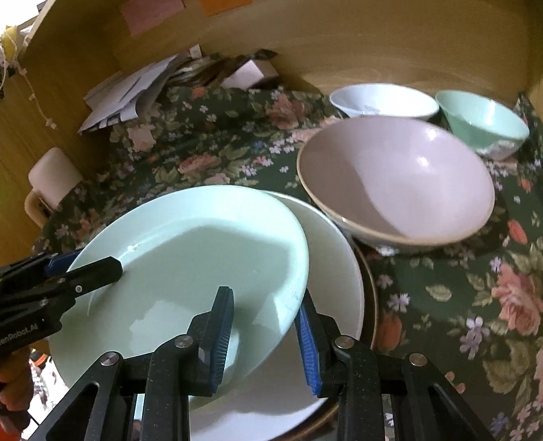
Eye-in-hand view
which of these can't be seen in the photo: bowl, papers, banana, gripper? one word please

banana

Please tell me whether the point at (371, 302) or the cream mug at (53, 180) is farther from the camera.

The cream mug.

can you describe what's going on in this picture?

a black gripper is holding a pale green plate or shallow dish over a white one on a table with a dark floral cloth. several bowls sit on the right side, and there's a pile of papers and a pinkish mug at the back left. a wooden panel runs along the back.

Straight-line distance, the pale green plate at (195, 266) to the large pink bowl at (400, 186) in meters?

0.190 meters.

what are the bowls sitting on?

a dark floral tablecloth

